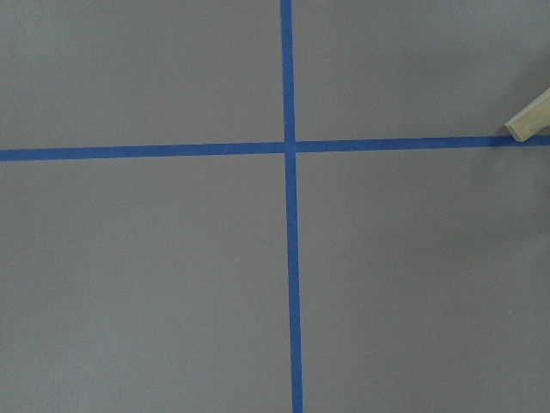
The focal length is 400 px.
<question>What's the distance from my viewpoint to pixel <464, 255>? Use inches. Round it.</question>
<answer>Somewhere near 15 in.</answer>
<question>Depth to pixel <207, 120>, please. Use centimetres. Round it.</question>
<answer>About 36 cm.</answer>
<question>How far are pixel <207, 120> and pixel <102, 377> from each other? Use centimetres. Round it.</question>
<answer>Best guess: 26 cm.</answer>
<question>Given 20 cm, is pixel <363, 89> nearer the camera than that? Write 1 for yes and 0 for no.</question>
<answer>0</answer>
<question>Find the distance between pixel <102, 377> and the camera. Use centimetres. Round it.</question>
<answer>Close to 37 cm.</answer>
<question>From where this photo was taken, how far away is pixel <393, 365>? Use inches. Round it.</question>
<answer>Approximately 15 in.</answer>
